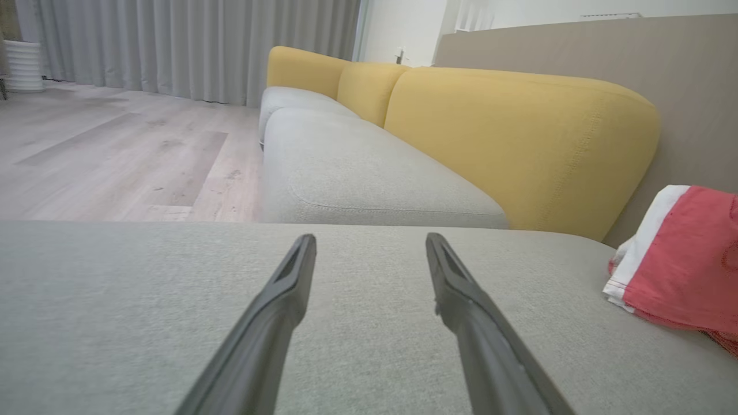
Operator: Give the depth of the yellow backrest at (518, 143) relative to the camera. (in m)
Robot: 0.743 meters
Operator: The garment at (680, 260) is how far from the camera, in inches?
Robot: 10.9 inches
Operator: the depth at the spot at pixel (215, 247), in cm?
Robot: 27.6 centimeters
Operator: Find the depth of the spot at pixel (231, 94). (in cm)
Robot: 299.3 centimeters
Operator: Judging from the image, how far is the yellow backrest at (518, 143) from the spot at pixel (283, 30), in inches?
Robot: 120.7 inches
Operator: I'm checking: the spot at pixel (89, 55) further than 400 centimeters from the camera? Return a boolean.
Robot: false
